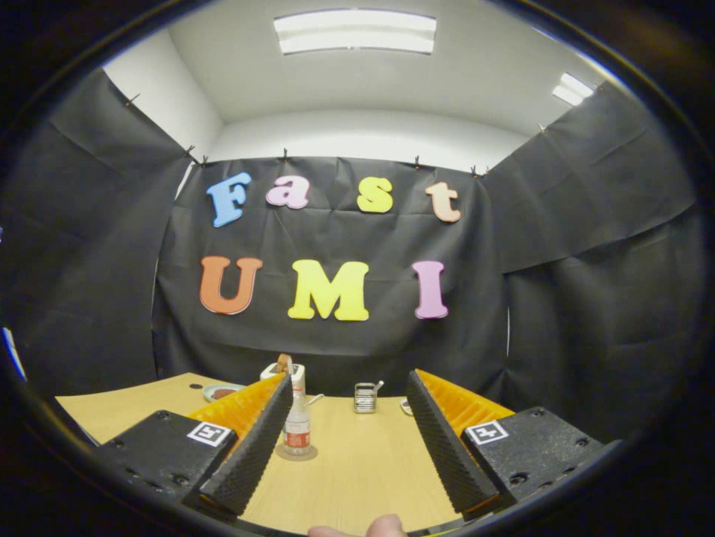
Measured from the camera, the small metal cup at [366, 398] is 68.9 centimetres away.
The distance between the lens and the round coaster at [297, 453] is 37.6 centimetres.
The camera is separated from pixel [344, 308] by 102.2 centimetres.
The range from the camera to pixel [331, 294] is 104.4 centimetres.
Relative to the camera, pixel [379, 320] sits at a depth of 100.4 centimetres.
